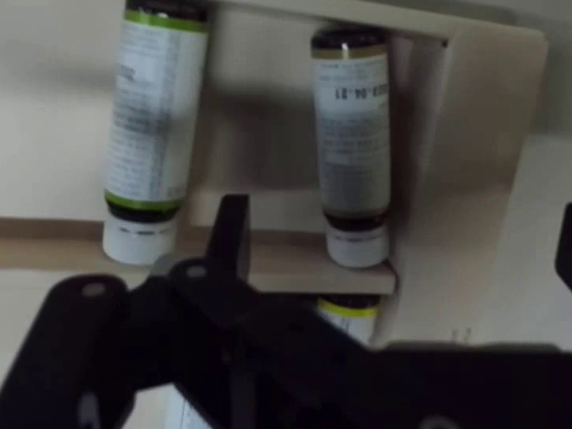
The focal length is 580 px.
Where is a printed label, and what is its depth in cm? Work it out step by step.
Location: (161, 61)
Opposite edges: (144, 207), (165, 28)
Span in the image = sqrt((165 - 144)^2 + (207 - 28)^2) = 180 px
Actual span ≈ 5.3 cm
Depth = focal length * actual span / span in the image = 580 * 5.3 / 180 = 17.1 cm
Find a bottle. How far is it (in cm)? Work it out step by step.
Location: (165, 26)
Opposite edges: (112, 124), (194, 134)
Span in the image = sqrt((194 - 112)^2 + (134 - 124)^2) = 83 px
Actual span ≈ 2.4 cm
Depth = focal length * actual span / span in the image = 580 * 2.4 / 83 = 16.8 cm
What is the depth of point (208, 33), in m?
0.178
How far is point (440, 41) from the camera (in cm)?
18.1
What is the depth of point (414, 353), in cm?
9.5
